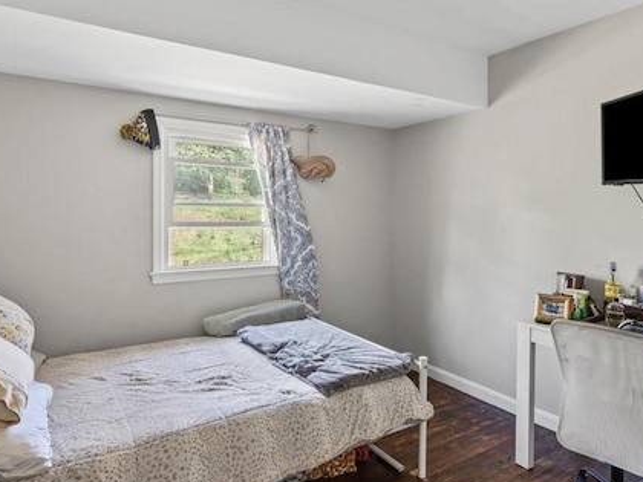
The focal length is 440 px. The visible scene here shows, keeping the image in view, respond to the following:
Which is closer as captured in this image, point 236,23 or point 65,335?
point 236,23

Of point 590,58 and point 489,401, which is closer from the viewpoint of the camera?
point 590,58

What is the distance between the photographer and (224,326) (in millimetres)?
3219

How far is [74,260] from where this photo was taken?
9.78 ft

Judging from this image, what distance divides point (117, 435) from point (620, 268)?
2679 mm

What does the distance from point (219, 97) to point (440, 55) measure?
1571 mm

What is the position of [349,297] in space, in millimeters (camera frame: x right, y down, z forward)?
(279, 505, 3994)

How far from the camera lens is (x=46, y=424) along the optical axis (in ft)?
6.11

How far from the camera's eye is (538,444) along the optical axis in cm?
270

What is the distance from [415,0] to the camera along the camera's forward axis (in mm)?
2305

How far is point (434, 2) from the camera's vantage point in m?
2.32

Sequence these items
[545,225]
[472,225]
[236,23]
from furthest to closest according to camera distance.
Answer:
[472,225], [545,225], [236,23]

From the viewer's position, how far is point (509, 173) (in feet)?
9.88

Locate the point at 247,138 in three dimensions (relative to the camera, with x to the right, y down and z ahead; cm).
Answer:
(-57, -82, 352)

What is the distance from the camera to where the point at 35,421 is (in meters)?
1.79

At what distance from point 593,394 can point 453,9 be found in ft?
7.04

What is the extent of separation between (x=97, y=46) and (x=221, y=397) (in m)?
1.78

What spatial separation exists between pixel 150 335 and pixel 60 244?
32.6 inches

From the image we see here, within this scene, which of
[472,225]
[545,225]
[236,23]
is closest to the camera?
[236,23]

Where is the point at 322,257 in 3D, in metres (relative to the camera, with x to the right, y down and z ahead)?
(0.03, 0.14, 3.84)

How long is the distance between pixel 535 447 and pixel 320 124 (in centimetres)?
286

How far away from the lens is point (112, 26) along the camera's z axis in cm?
197
